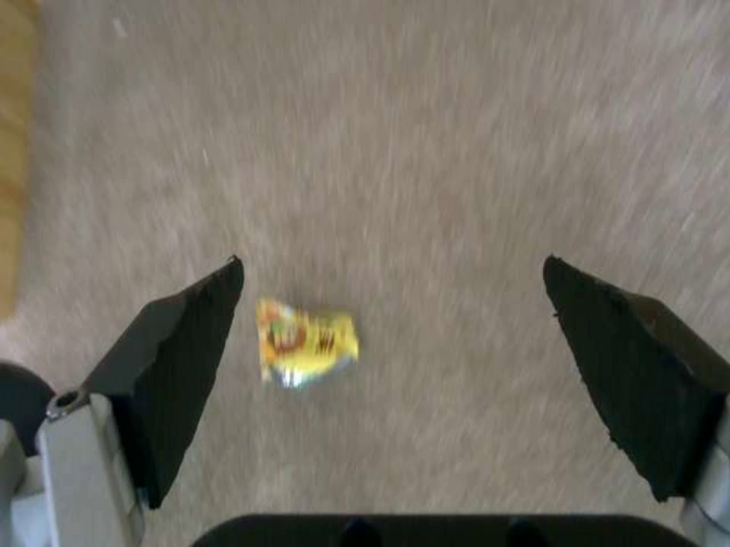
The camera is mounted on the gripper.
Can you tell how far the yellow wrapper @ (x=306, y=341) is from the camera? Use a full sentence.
The camera is separated from the yellow wrapper @ (x=306, y=341) by 33.1cm.
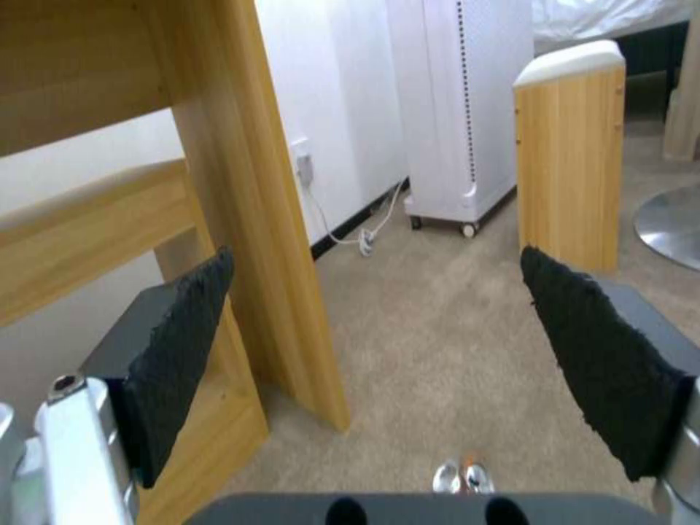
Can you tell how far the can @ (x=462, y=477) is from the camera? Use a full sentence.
The camera is separated from the can @ (x=462, y=477) by 55.4cm.
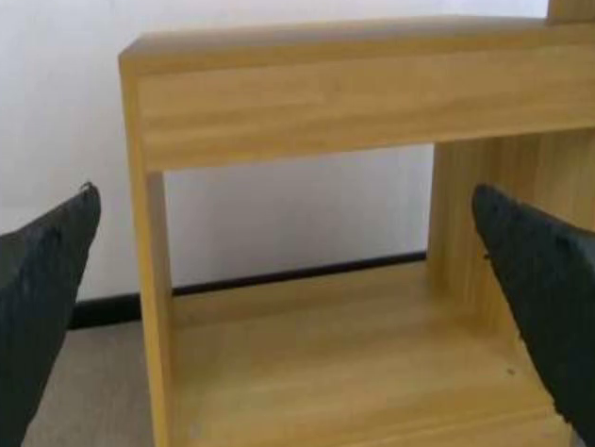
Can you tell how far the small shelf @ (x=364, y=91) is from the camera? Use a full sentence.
The camera is separated from the small shelf @ (x=364, y=91) by 49.7cm.
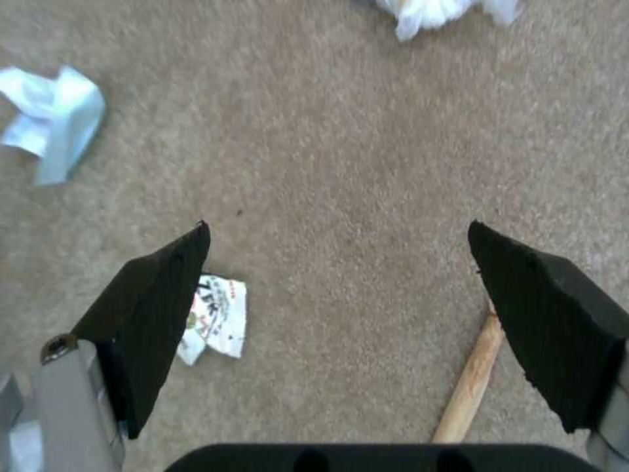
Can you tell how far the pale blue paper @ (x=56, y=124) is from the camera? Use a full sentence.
The camera is separated from the pale blue paper @ (x=56, y=124) by 28.9cm.
